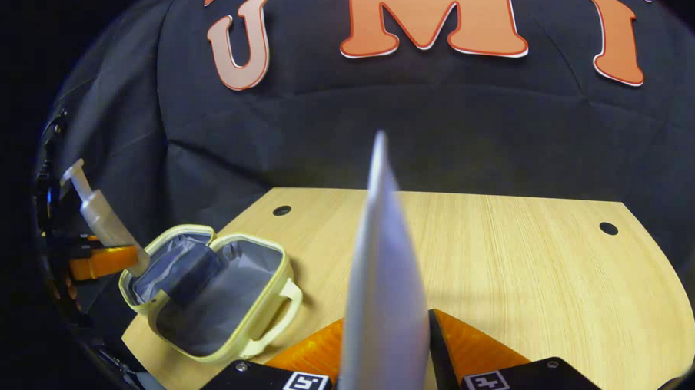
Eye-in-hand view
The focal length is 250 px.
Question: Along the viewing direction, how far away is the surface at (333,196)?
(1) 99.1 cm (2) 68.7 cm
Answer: (2)

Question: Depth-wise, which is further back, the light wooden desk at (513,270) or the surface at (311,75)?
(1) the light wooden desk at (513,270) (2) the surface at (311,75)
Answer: (2)

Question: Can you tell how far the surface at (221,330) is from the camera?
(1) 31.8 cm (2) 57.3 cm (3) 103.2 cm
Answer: (1)

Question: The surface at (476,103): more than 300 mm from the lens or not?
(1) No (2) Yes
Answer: (2)

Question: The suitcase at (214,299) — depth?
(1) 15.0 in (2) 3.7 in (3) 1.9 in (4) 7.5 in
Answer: (1)

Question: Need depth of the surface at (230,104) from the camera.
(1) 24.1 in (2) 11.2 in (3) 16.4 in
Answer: (1)

